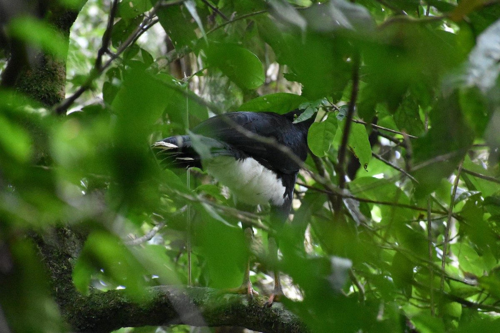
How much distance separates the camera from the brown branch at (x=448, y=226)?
5.4 feet
